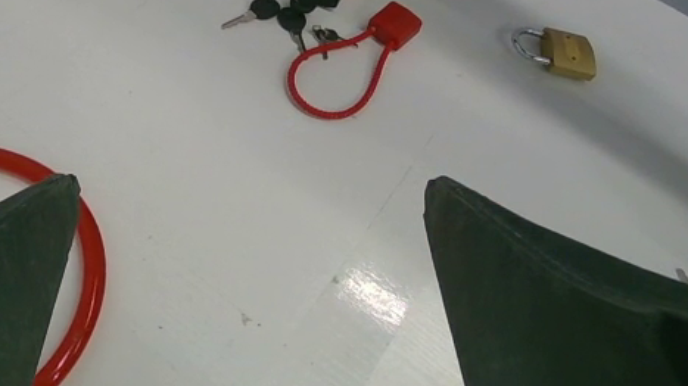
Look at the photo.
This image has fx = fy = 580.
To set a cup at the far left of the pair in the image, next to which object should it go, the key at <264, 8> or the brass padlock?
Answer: The key
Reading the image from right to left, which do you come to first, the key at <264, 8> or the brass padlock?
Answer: The brass padlock
